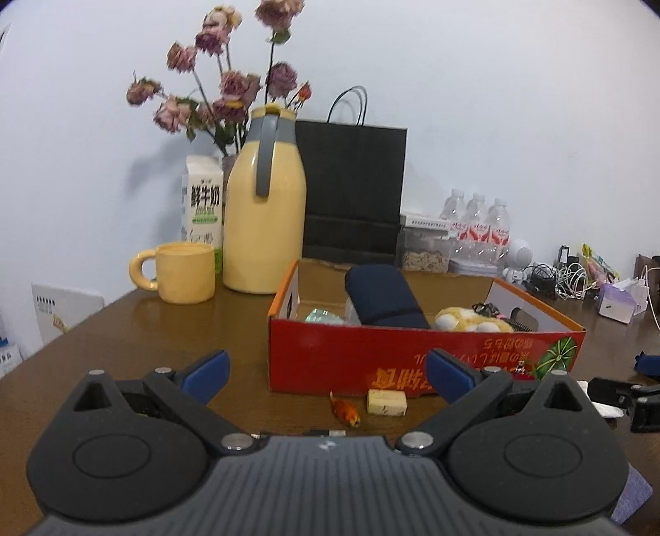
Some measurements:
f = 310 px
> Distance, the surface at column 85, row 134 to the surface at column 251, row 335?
0.860 m
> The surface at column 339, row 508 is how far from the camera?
0.041 m
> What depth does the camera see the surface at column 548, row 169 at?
0.676 m
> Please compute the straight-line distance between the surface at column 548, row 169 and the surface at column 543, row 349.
0.712 m
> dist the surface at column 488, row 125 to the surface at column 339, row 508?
0.855 m
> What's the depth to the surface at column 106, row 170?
0.671 m
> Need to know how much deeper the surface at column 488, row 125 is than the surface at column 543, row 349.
0.416 m
